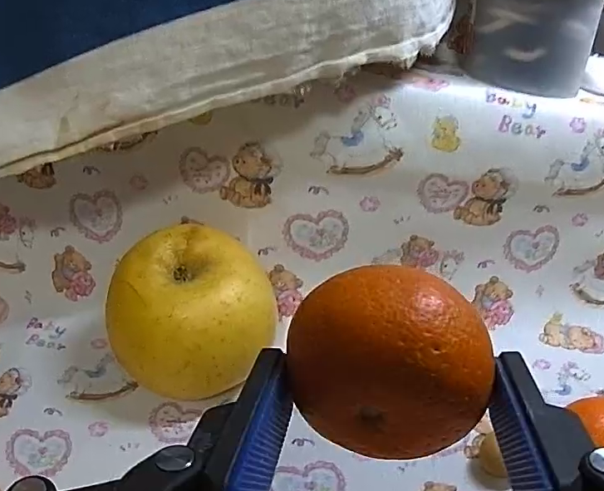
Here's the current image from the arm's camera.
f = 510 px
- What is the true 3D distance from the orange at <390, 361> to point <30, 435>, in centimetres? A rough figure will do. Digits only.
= 21
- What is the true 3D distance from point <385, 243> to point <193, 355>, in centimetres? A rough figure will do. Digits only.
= 13
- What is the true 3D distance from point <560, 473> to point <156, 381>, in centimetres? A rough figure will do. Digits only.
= 19
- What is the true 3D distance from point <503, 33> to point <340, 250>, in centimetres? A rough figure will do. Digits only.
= 16
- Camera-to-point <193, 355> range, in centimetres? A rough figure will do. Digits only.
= 22
